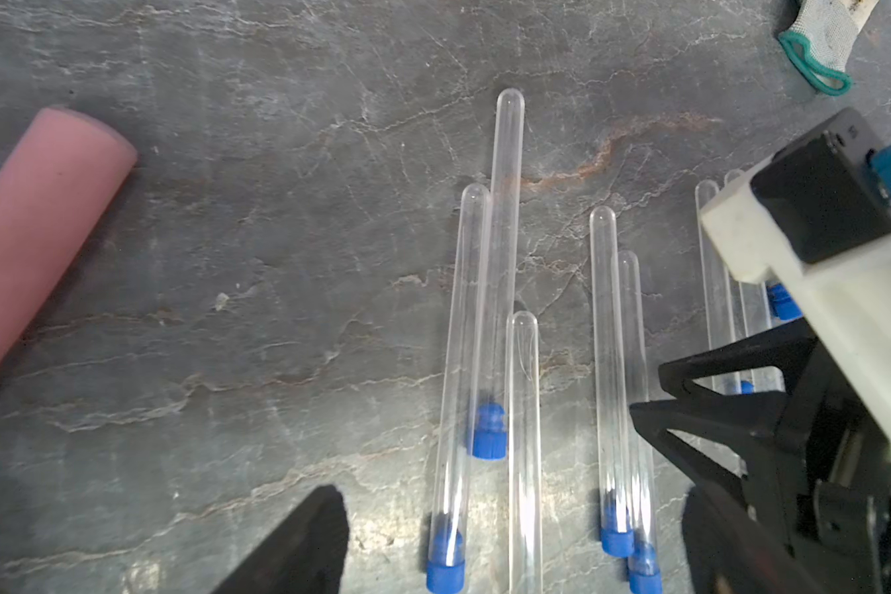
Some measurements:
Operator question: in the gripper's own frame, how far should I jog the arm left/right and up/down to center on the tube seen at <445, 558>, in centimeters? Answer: left by 2.5; down by 9.6
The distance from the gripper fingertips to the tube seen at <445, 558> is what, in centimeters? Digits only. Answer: 11.0
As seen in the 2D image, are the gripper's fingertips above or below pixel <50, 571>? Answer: above
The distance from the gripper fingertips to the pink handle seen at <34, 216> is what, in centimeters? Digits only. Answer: 15.6
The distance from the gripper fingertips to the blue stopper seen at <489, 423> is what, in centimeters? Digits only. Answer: 10.3
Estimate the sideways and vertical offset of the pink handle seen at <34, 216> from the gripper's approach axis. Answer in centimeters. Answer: left by 13.8; up by 4.0
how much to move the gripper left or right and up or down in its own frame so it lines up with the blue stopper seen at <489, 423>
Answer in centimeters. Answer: left by 0.7; down by 6.1
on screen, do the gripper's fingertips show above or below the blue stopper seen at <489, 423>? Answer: below
